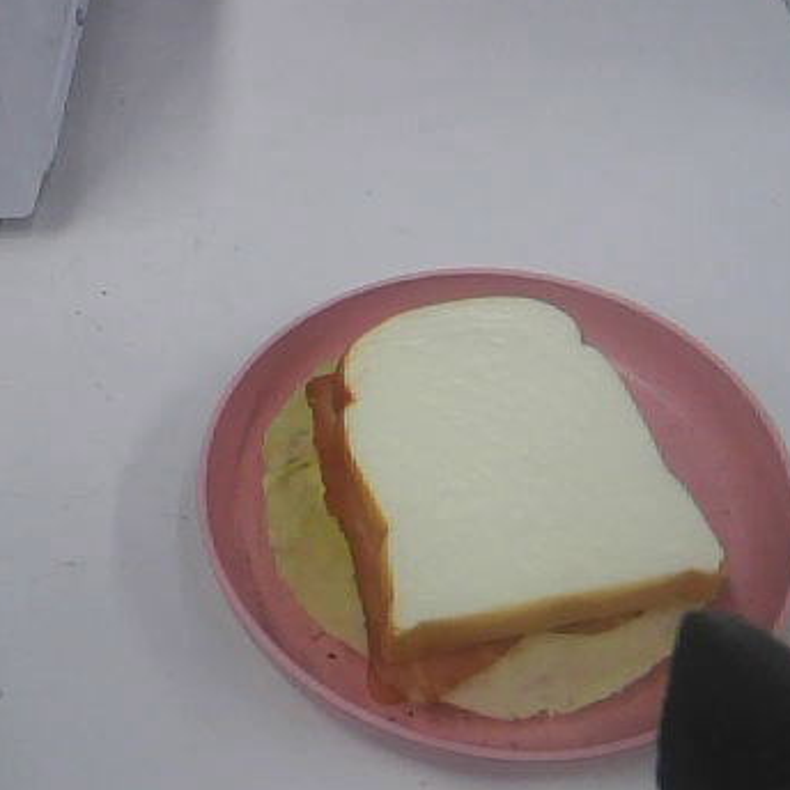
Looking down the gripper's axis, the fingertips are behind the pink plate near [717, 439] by 0.294 m.
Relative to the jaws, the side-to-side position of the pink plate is 0.160 m right.
